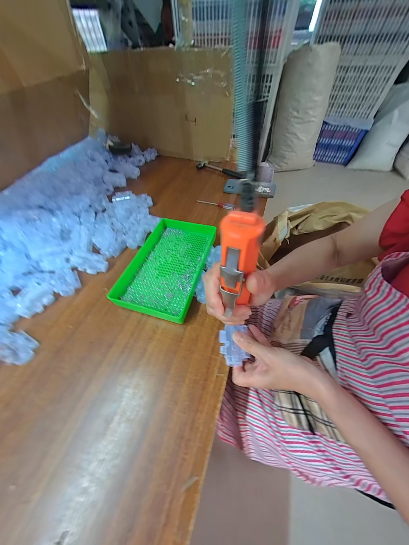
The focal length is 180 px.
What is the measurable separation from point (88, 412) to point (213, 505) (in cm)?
71.1

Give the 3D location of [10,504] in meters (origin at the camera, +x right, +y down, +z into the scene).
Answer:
(-0.226, 0.270, 0.204)

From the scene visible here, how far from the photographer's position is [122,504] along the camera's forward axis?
0.202 meters

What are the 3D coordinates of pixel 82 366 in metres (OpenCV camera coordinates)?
(-0.201, 0.154, 0.288)

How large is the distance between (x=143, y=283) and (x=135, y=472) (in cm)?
27.5

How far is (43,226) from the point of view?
41.3 centimetres

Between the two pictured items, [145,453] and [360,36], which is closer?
[145,453]

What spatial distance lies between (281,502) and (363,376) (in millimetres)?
751

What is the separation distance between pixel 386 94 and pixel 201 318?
7.743ft

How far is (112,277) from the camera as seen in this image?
403mm

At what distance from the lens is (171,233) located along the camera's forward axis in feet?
1.504

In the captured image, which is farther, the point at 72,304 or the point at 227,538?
the point at 227,538

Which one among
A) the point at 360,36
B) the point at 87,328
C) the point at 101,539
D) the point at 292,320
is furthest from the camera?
the point at 360,36

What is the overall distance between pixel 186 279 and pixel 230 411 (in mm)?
285

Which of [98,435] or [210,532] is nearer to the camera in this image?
[98,435]

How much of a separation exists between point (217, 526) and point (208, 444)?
2.284ft

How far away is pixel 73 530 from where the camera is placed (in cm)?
19.2

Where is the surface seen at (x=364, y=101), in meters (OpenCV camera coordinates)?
(1.344, -1.441, 1.480)

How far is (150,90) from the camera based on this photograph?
574 mm

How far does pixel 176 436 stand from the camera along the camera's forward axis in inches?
9.36

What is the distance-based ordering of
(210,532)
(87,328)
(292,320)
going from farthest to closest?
1. (210,532)
2. (292,320)
3. (87,328)

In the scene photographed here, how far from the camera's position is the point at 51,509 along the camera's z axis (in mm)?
201

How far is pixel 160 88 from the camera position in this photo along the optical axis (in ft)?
1.843
